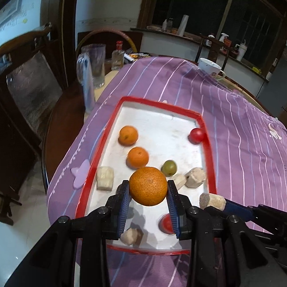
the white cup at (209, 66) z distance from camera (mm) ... 437
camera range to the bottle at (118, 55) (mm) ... 479
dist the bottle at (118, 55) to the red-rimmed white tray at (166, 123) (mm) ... 401
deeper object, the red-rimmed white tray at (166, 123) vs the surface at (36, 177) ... surface at (36, 177)
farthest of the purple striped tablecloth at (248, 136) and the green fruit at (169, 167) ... purple striped tablecloth
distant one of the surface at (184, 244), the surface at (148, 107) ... surface at (148, 107)
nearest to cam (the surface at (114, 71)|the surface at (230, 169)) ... surface at (230, 169)
